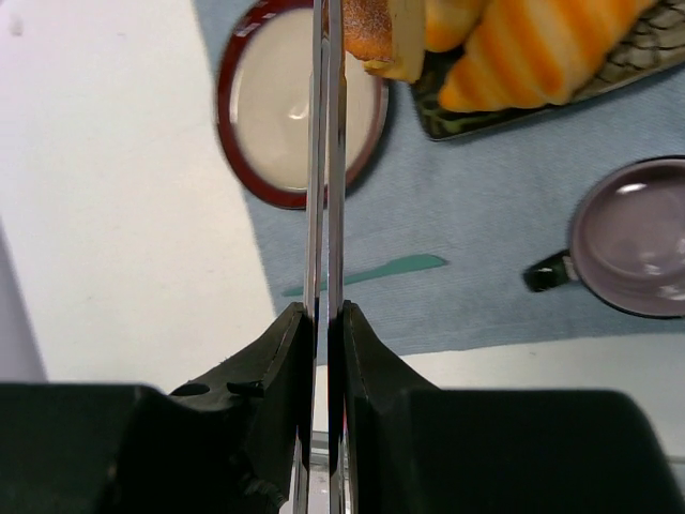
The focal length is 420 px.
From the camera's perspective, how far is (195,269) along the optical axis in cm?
54.5

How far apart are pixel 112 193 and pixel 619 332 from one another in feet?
2.084

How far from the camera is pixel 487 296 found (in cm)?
35.5

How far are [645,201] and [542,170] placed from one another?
2.80 inches

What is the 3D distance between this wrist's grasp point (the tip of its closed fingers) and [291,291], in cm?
32.1

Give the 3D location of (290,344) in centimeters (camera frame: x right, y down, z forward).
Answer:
(-1.2, 1.9, 10.0)

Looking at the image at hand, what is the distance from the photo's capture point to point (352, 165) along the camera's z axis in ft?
1.282

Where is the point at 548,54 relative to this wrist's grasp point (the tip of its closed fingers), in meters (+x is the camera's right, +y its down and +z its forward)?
(0.130, -0.142, 0.100)

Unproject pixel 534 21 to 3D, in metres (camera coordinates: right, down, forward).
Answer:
(0.116, -0.145, 0.250)

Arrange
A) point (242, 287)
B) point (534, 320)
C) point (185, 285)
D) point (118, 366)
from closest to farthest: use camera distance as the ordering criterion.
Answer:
point (534, 320) < point (242, 287) < point (185, 285) < point (118, 366)

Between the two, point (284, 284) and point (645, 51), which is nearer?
point (645, 51)

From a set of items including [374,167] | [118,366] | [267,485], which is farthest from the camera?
[118,366]

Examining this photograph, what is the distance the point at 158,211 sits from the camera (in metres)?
0.560

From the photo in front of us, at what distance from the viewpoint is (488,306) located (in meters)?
0.358

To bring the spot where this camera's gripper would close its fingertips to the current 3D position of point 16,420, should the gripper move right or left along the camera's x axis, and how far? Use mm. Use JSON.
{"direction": "left", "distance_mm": 19}

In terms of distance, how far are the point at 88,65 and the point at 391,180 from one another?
0.488 meters

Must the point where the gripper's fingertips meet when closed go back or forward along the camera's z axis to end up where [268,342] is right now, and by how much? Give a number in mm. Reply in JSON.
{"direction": "back", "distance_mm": 48}

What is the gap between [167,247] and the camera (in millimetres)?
566

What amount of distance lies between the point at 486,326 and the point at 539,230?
0.093 metres

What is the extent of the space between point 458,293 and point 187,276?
36.1cm

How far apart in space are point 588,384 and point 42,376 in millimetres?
981

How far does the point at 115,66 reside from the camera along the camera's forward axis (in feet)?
1.802

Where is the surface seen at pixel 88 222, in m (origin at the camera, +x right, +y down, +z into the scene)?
(-0.399, -0.065, 0.652)

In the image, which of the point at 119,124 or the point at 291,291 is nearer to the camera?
the point at 291,291

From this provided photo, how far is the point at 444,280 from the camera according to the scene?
371mm

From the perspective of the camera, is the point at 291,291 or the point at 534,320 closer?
the point at 534,320

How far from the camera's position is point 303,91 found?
404mm
